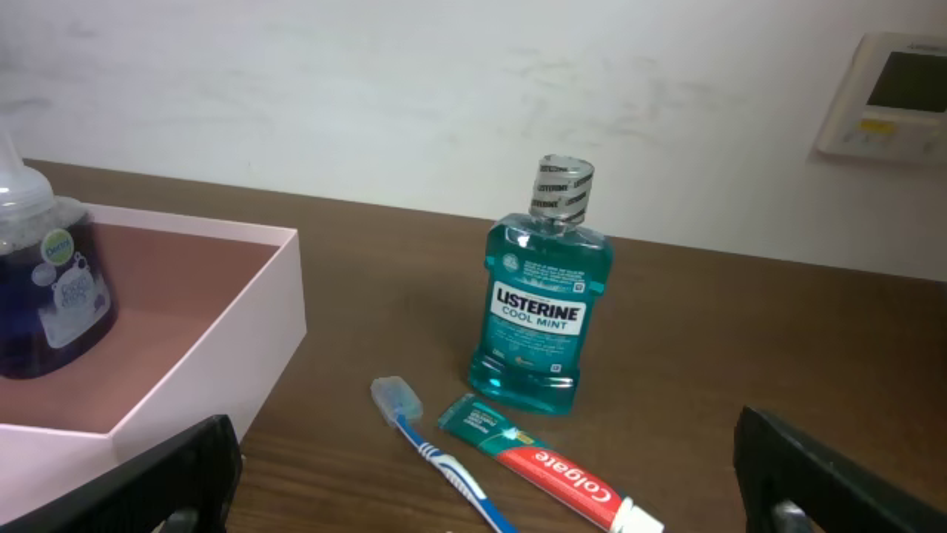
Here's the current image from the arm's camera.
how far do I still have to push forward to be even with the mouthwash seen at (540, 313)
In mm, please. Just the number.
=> 186
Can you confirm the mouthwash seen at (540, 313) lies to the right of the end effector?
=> Yes
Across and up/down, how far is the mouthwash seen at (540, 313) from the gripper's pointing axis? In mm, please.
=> 43 right, 79 down
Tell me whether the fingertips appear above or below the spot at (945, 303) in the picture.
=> Below
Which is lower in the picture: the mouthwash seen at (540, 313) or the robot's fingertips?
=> The robot's fingertips
